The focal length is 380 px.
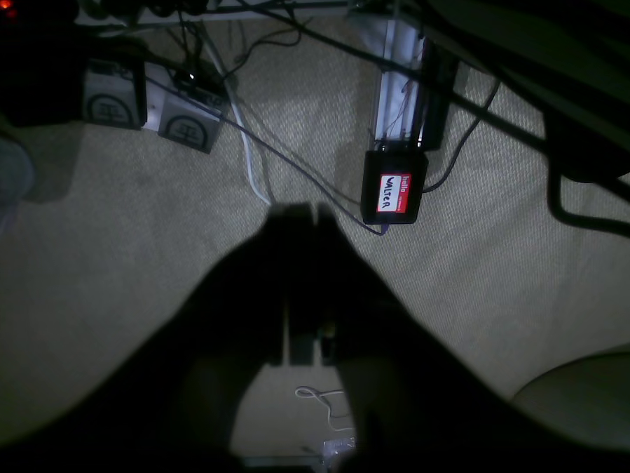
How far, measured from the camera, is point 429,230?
15.35 inches

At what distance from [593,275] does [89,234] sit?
53.6cm

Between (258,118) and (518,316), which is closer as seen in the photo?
(258,118)

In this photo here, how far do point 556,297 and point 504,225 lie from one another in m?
0.123

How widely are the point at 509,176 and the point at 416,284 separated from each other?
0.472ft

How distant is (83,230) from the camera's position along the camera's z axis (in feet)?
1.262

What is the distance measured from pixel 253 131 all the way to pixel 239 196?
6.6 cm

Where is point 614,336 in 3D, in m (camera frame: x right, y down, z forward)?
(0.357, 0.120, 0.464)

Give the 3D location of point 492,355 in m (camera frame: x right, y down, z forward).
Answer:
(0.224, 0.151, 0.488)

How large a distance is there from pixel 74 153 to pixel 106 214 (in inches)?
2.55

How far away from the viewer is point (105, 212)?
1.231 ft

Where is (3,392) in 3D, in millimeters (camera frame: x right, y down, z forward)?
(-456, 228, 524)

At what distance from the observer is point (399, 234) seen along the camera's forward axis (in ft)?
1.288

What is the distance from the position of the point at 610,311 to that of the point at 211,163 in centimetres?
46.8

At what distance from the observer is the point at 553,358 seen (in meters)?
0.489

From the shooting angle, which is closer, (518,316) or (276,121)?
(276,121)

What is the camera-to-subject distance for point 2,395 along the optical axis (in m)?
0.528

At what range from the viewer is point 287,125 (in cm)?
33.4

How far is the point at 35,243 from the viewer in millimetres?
394

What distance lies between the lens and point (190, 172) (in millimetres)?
353
